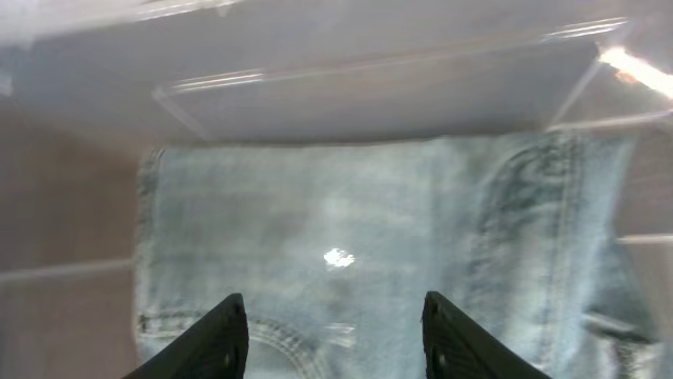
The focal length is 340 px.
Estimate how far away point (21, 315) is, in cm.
26.9
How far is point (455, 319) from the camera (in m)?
0.074
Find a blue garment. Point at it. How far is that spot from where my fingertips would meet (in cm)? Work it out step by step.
Where the fingertips would meet: at (333, 311), depth ~ 9.5 cm
Blue garment: at (326, 230), depth ~ 18.2 cm
Ahead = object depth - fingertip depth = 18.2 - 9.5 = 8.7 cm
Right of the fingertips ~ -0.5 cm
Down from the fingertips ~ -1.3 cm
Total distance = sqrt(ahead**2 + right**2 + down**2) = sqrt(8.7**2 + (-0.5)**2 + (-1.3)**2) = 8.8 cm
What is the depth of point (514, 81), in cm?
22.4
